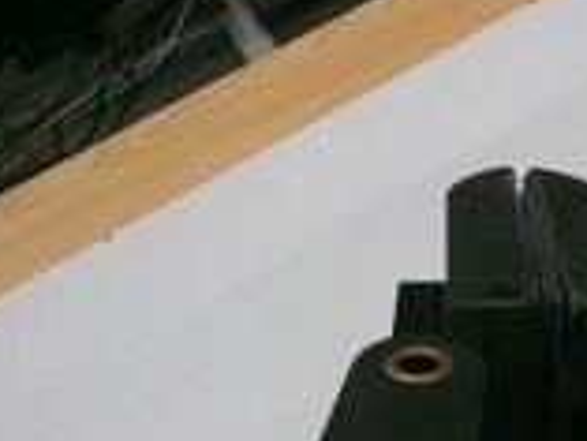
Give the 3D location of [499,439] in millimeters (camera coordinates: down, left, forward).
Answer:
(24, -22, 85)

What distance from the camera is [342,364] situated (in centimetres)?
25.0

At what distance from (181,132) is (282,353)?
0.17 m

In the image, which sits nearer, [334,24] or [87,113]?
[334,24]

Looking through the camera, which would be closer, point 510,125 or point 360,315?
point 360,315

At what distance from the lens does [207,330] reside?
28.1cm

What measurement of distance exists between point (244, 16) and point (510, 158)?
4.789ft

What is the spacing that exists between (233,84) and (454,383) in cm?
36.0

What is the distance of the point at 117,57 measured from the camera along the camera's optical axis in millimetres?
1941

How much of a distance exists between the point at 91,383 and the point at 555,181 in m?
0.21

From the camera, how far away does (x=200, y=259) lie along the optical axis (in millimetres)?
308

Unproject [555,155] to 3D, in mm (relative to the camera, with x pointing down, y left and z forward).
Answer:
(-23, -92, 276)

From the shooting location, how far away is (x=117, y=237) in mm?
335

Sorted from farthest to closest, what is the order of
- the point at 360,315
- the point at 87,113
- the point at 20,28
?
1. the point at 20,28
2. the point at 87,113
3. the point at 360,315

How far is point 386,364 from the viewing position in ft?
0.26

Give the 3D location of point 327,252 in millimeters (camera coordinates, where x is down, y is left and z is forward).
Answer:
(11, -12, 286)

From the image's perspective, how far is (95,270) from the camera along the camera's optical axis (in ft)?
1.07

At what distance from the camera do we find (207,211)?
1.067 ft

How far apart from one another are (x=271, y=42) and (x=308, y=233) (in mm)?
1461

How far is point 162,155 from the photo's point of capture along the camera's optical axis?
40.0cm

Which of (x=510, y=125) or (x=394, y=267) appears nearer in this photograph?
(x=394, y=267)

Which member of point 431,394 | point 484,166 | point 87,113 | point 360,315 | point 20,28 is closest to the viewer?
point 431,394
